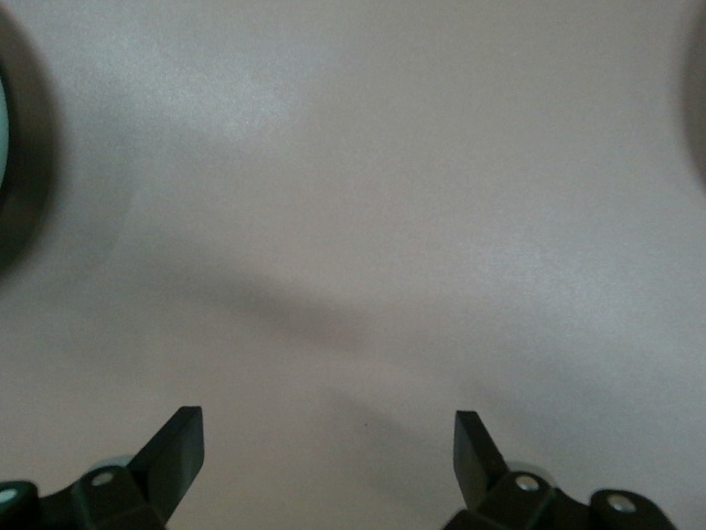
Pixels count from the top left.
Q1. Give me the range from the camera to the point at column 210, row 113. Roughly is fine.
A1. Roughly 9 in.

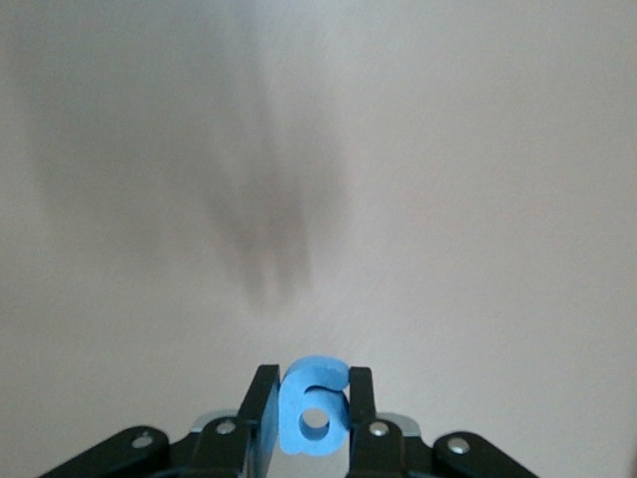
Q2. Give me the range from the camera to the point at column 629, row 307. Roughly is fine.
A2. Roughly 10 in.

